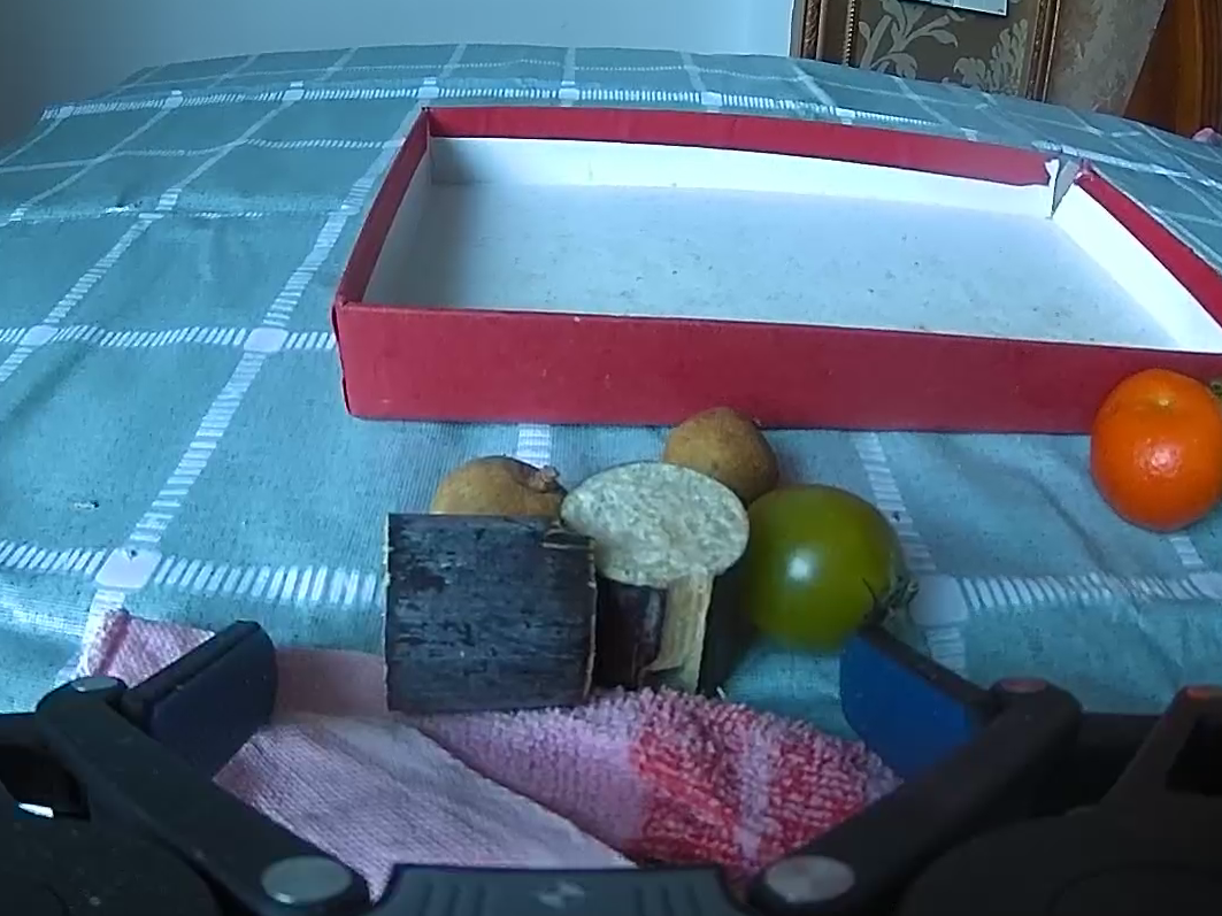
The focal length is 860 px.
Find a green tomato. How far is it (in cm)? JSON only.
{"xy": [823, 561], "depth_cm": 15.0}
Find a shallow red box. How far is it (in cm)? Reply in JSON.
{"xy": [542, 266], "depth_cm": 30.1}
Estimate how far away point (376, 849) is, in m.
0.117
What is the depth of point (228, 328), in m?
0.270
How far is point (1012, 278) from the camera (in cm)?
32.0
